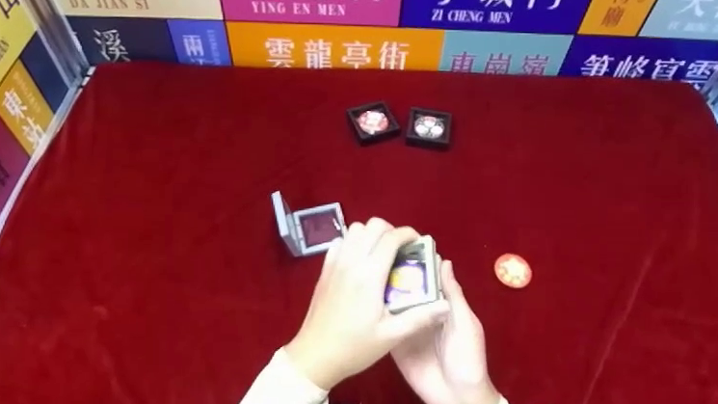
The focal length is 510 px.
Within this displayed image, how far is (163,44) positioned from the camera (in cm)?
91.6

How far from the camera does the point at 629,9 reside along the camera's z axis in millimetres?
840

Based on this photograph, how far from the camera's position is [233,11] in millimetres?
854

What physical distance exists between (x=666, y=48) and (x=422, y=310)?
2.553 feet

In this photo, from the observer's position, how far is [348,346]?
443 millimetres

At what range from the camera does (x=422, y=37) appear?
89.0cm

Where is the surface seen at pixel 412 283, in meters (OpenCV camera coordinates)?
(0.050, 0.076, 0.484)

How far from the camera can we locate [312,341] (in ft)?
1.495

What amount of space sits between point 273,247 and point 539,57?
1.966 ft

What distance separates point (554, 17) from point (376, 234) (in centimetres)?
60.1

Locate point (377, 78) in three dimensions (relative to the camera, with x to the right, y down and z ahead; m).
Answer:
(0.035, -0.226, 0.921)

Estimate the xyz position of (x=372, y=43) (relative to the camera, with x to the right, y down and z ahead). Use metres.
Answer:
(0.025, -0.286, 0.902)

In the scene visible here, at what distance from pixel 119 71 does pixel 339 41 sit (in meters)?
0.409

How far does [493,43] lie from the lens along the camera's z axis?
2.977 ft

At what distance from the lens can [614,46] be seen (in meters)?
0.905

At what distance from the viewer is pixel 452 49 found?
91.4 cm
